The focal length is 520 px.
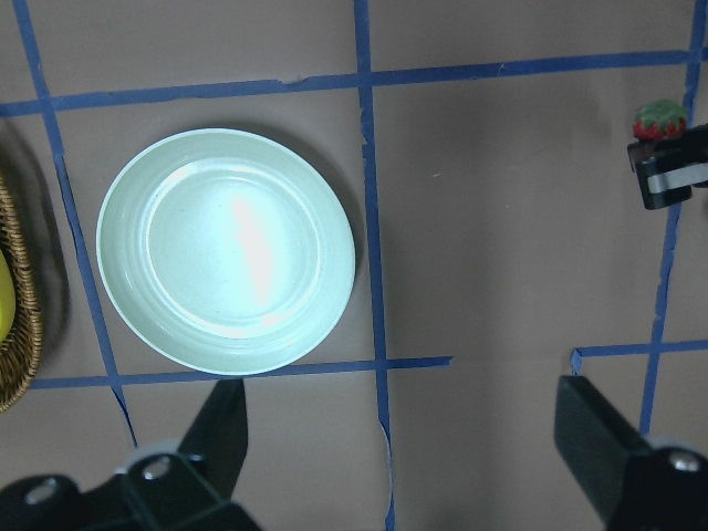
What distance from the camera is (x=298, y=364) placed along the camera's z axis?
0.454m

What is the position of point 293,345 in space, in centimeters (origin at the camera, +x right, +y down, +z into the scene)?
(-5.7, 6.7, 42.6)

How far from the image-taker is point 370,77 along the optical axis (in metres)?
0.376

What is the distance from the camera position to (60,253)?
42.1 centimetres

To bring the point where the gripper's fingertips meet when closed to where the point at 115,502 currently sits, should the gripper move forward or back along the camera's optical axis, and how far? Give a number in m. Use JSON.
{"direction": "back", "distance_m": 0.064}

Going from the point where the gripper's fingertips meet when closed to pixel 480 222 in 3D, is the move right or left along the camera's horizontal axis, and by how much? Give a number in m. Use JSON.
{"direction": "right", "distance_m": 0.082}

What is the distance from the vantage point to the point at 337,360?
45.1cm

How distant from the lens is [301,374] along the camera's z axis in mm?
456

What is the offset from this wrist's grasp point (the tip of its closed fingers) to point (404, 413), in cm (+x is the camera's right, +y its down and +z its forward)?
(2.6, 9.7, 31.0)

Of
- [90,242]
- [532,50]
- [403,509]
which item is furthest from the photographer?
[403,509]

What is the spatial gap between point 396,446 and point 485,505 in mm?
112

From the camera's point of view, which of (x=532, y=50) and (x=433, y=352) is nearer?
(x=532, y=50)

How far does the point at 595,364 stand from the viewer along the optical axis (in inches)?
17.81

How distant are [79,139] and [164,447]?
11.09 inches

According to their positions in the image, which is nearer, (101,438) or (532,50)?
(532,50)

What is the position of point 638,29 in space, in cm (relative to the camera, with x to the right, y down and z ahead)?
(19.6, -16.6, 36.5)

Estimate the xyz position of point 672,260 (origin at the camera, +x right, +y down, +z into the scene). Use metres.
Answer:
(0.252, -0.003, 0.421)

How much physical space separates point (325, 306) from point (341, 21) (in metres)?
0.213

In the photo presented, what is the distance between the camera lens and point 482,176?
399 millimetres

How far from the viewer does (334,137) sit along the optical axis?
1.278 feet

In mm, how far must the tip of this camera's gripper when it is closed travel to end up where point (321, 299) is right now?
263

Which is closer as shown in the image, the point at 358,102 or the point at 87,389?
the point at 358,102

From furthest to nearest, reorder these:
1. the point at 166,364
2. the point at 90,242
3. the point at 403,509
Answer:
the point at 403,509 → the point at 166,364 → the point at 90,242

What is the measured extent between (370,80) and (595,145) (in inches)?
6.97

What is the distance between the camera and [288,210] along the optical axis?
40.1cm

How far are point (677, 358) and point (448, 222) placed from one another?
0.789 ft

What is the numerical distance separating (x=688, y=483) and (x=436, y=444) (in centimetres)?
40.8
